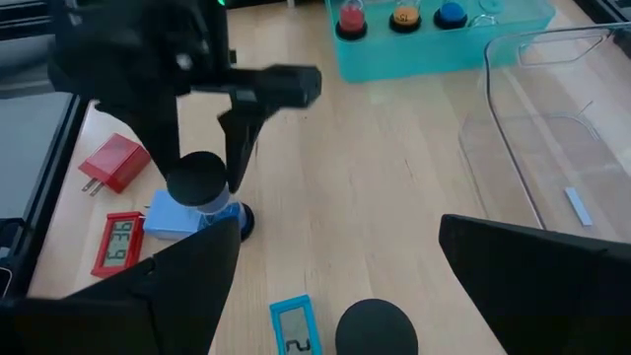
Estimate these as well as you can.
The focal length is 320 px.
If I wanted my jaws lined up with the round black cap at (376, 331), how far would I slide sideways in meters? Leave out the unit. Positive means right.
+0.025

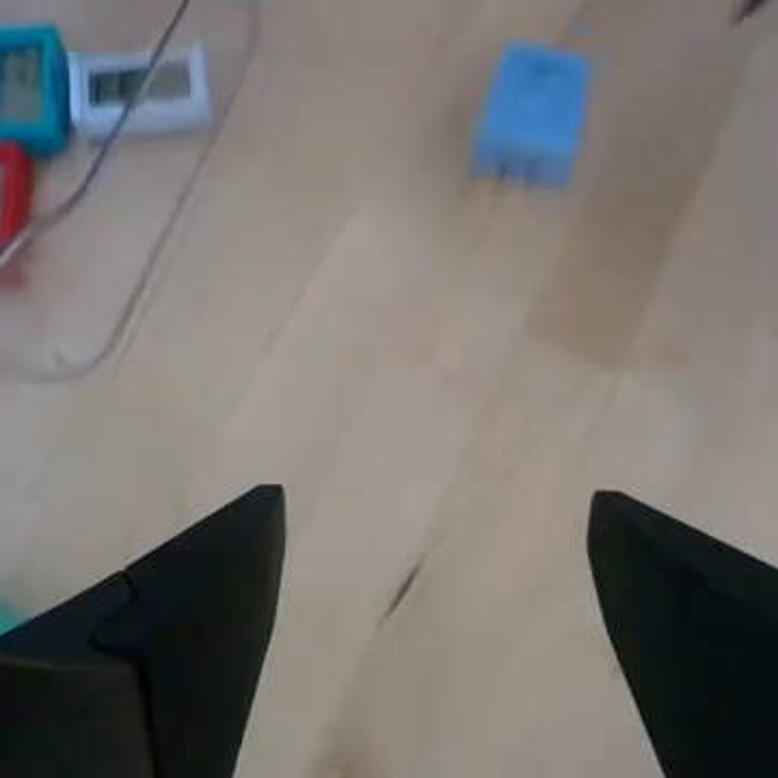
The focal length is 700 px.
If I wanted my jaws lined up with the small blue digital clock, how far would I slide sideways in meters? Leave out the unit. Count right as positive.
-0.171

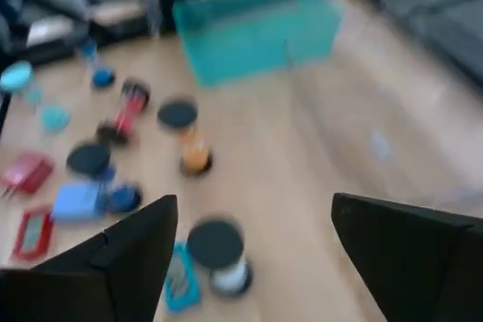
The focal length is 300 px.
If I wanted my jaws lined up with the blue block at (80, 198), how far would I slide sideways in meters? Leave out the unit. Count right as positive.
-0.197

